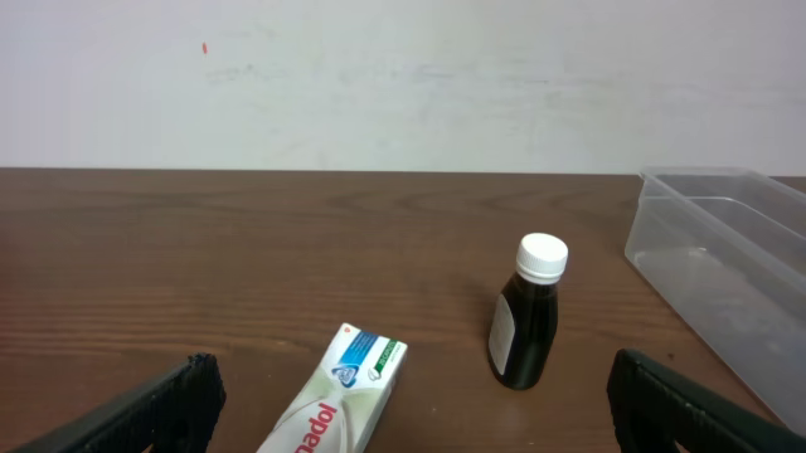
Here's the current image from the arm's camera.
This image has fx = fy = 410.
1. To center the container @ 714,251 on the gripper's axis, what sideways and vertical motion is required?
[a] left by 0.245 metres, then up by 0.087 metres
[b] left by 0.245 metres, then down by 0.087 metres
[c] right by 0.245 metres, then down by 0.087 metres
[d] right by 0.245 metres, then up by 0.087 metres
[c]
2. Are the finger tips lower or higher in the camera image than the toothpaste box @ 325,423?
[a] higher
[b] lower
[a]
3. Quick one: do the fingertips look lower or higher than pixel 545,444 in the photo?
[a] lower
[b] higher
[b]
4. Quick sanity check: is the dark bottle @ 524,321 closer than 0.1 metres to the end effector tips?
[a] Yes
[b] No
[b]
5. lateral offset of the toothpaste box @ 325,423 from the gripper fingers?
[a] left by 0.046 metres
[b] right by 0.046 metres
[a]
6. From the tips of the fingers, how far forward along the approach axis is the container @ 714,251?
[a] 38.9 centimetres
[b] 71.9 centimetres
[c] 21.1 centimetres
[c]
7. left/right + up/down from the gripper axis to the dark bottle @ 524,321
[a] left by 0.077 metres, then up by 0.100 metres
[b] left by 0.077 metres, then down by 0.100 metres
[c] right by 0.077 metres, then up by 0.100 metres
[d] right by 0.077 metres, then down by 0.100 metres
[d]
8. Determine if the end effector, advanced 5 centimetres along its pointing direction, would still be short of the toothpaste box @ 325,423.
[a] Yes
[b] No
[a]
